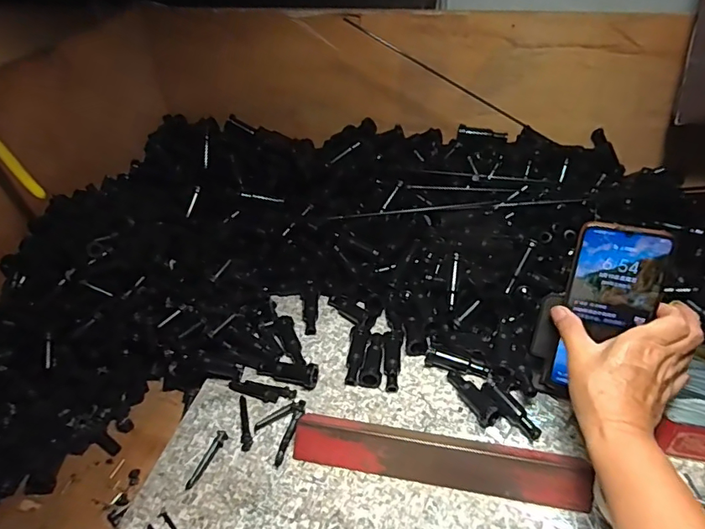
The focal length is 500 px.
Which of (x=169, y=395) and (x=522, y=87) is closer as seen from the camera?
(x=169, y=395)

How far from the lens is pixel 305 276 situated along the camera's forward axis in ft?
2.135

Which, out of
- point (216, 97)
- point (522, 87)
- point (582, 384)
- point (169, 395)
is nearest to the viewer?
point (582, 384)

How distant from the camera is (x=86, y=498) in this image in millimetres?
481

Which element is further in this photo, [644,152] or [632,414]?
[644,152]

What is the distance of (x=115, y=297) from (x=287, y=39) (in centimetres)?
40.7

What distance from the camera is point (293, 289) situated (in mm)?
638

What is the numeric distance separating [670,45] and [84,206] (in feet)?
2.365

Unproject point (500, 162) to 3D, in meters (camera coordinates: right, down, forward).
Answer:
(0.199, -0.137, 0.671)

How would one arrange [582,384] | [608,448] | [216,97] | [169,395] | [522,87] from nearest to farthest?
[608,448], [582,384], [169,395], [522,87], [216,97]

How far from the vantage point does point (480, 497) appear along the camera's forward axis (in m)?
0.434

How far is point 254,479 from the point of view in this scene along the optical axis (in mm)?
459

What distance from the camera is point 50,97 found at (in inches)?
25.46

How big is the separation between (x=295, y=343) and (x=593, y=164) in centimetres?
44.6

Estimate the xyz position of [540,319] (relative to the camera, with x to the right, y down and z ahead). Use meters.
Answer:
(0.185, 0.054, 0.492)

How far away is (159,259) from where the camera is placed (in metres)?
0.603

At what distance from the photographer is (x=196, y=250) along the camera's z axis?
63.0 centimetres

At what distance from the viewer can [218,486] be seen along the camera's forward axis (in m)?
0.456

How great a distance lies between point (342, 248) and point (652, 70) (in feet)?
1.405

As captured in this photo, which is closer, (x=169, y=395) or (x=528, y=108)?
(x=169, y=395)

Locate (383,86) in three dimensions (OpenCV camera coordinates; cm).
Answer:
(4.5, -25.2, 70.8)

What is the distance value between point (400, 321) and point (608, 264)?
226 millimetres

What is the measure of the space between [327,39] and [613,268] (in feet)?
1.519
